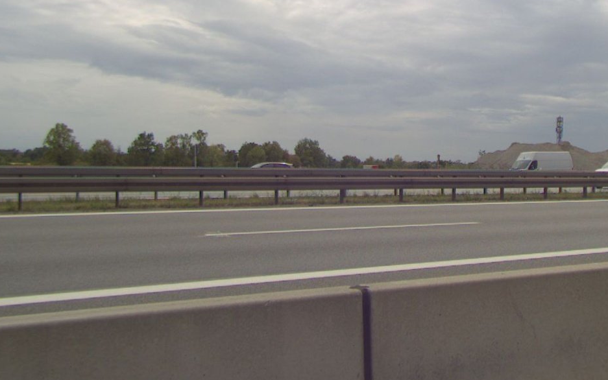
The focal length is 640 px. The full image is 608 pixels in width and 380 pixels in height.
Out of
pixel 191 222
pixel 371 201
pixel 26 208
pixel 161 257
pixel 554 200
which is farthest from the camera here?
pixel 554 200

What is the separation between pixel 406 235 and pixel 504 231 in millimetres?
1953

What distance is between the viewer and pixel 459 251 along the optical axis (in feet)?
30.0

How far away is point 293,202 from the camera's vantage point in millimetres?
16086

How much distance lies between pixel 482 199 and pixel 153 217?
974 cm

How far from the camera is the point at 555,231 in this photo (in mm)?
11448

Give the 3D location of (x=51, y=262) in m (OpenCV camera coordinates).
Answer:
(-3.05, 0.83, 8.23)

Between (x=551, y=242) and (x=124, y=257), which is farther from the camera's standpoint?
(x=551, y=242)

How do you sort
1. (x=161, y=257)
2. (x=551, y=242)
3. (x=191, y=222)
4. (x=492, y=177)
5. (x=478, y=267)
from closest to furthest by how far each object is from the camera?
(x=478, y=267)
(x=161, y=257)
(x=551, y=242)
(x=191, y=222)
(x=492, y=177)

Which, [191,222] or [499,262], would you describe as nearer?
[499,262]

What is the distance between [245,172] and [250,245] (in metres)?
7.30

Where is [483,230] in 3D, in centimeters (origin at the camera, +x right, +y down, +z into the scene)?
(329, 72, 1148)

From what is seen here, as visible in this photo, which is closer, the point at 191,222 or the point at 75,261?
the point at 75,261

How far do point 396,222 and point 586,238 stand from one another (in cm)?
357

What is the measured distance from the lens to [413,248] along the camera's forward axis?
938cm

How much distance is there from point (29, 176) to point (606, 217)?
12784 millimetres

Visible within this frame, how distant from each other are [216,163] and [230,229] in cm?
557

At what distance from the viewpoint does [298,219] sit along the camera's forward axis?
1277 centimetres

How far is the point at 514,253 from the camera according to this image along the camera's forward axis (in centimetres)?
907

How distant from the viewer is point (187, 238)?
33.2 feet

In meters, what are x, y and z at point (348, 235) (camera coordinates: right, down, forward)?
(0.76, 0.71, 10.57)

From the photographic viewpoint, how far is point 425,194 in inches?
759

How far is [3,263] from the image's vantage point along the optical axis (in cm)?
799
